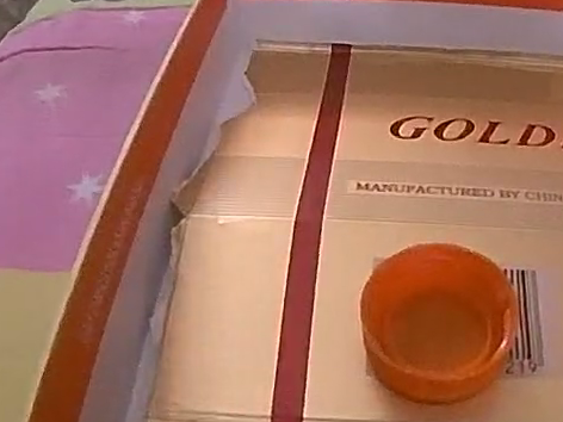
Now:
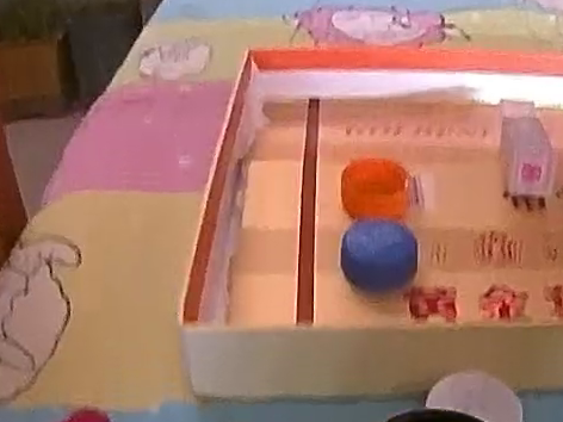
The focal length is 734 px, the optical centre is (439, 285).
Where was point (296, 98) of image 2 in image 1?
[309, 45]
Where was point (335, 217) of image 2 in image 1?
[348, 382]
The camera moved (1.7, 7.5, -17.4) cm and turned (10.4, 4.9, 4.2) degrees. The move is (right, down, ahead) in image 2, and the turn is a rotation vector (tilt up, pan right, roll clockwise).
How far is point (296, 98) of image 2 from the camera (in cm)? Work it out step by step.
In image 1: (309, 45)
Lens distortion: too large to triangulate
Depth ≈ 40.1 cm
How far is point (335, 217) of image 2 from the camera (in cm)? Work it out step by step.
In image 1: (348, 382)
Lens distortion: small
With the camera's turn undone = (348, 382) rotated by (-10.4, -4.9, -4.2) degrees = (291, 534)
Parallax in y = 534 - 217 = 317 px
Pixels from centre = 534 - 285 = 249 px
Depth = (focal length * move down - pixels from centre * move ahead) / parallax = (734 * 7.5 - 249 * (-17.4)) / 317 = (5505 - (-4332.6)) / 317 = 9837.6 / 317 = 31.0 cm
